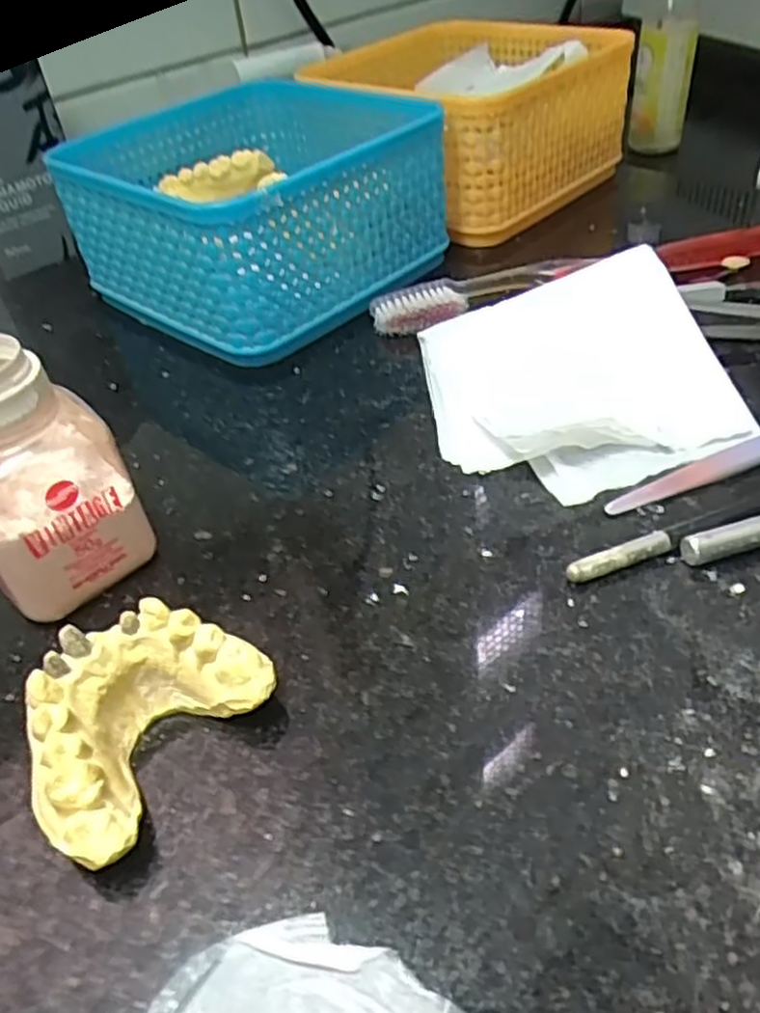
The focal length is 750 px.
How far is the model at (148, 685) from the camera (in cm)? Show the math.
Endpoints: (238, 637), (50, 844)
Actual span ≈ 6.1 cm
Span in the image = √((238 − 50)² + (844 − 637)²) = 280 px
Distance from the camera = focal length × actual span ÷ span in the image = 750 × 6.1 ÷ 280 = 16.3 cm
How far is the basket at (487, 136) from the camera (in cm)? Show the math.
Endpoints: (297, 77), (630, 77)
Actual span ≈ 17.6 cm
Span in the image = 630 − 297 = 333 px
Distance from the camera = focal length × actual span ÷ span in the image = 750 × 17.6 ÷ 333 = 39.6 cm
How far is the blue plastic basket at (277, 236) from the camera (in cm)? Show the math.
Endpoints: (55, 193), (446, 193)
Actual span ≈ 17.2 cm
Span in the image = 446 − 55 = 391 px
Distance from the camera = focal length × actual span ÷ span in the image = 750 × 17.2 ÷ 391 = 33.0 cm
